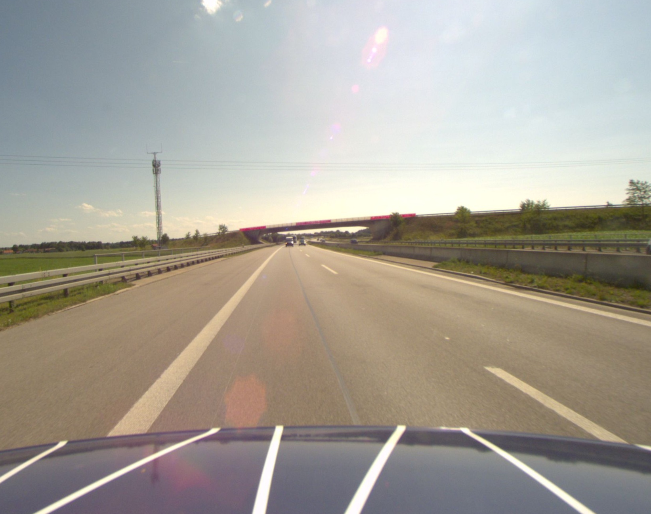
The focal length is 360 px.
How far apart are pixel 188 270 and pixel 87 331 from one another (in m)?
13.6

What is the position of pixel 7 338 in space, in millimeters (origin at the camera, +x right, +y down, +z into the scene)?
(-5821, 1505, 5944)

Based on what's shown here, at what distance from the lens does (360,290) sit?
1162 cm

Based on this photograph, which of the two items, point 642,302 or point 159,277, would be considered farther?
point 159,277

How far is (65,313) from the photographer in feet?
26.4

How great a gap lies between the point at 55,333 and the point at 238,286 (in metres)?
7.08

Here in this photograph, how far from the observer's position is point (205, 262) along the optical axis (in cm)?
2606

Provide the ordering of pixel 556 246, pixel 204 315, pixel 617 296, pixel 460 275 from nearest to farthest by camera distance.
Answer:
pixel 204 315 < pixel 617 296 < pixel 460 275 < pixel 556 246

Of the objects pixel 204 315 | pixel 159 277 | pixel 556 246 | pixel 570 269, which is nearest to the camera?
pixel 204 315

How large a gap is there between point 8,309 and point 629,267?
14240mm

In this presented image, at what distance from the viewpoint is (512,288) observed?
11748 millimetres

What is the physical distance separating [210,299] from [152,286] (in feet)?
15.4

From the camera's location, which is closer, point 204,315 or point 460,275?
point 204,315

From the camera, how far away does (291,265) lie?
22879 mm

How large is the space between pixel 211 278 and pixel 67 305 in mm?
7413

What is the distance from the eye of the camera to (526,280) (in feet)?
41.0

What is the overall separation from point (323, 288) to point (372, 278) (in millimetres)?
3340

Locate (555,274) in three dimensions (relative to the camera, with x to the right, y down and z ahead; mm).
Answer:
(6878, 517, 12011)

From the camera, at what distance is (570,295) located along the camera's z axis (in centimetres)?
993

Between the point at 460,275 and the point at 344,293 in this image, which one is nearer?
the point at 344,293

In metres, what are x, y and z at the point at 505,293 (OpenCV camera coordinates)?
(4.90, 1.00, 10.81)

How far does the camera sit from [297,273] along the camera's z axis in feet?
58.0

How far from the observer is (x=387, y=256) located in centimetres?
2838
